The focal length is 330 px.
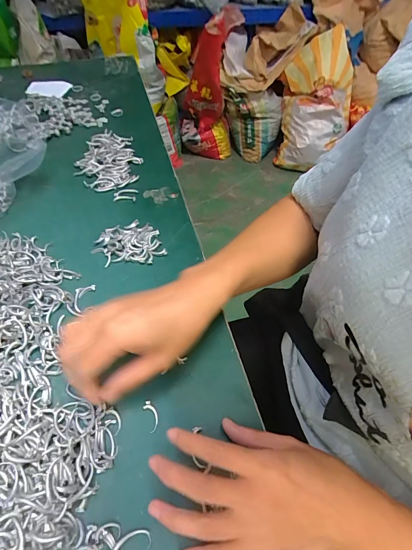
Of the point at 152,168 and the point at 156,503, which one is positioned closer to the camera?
the point at 156,503

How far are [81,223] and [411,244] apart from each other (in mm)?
357

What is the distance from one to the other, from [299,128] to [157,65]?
2.447ft

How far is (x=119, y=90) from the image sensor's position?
62.8 cm

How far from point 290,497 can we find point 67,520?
0.160 metres

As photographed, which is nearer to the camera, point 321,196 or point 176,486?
point 176,486

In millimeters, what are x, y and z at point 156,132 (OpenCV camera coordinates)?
(-85, -240, 566)

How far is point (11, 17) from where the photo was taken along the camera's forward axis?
115.0 cm

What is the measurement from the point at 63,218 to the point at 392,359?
39.2 cm

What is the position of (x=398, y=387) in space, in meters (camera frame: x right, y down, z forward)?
(0.120, 0.070, 0.205)

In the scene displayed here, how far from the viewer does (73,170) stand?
0.480 m

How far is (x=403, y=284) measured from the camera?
0.676ft

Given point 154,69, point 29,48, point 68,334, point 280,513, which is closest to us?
point 280,513

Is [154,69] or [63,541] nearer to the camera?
[63,541]

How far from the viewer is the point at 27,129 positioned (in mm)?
518

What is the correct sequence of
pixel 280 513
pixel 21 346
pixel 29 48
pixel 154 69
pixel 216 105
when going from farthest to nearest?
pixel 216 105 > pixel 154 69 > pixel 29 48 > pixel 21 346 > pixel 280 513

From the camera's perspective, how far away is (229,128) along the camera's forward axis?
5.936ft

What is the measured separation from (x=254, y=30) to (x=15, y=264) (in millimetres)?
1877

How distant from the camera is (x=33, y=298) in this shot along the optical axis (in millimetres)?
330

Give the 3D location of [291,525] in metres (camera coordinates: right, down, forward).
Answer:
(0.056, 0.166, 0.210)

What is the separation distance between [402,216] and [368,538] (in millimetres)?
211

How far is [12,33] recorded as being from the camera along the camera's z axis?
116.0 centimetres

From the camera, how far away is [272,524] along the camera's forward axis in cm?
20.9
